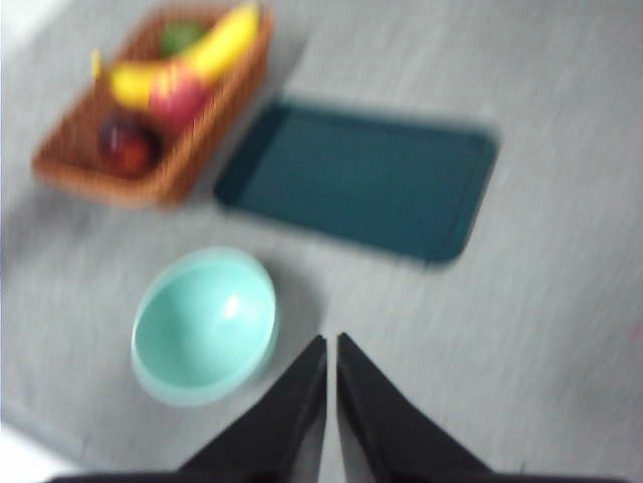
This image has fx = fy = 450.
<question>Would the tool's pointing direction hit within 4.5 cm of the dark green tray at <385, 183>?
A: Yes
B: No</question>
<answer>B</answer>
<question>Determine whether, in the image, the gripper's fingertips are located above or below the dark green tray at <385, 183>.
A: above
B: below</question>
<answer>B</answer>
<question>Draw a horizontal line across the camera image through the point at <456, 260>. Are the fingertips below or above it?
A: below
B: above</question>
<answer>A</answer>
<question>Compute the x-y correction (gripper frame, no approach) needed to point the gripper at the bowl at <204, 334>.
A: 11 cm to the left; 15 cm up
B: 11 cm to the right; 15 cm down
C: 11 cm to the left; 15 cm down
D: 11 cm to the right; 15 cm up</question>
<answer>C</answer>
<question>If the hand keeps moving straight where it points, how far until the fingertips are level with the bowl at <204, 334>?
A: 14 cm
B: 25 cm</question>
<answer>B</answer>
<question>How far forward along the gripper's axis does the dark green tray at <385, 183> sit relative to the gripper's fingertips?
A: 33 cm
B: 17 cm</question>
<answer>A</answer>
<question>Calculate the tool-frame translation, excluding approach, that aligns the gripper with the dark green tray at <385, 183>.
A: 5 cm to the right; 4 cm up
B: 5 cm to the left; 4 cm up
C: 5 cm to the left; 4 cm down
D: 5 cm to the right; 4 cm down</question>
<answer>D</answer>
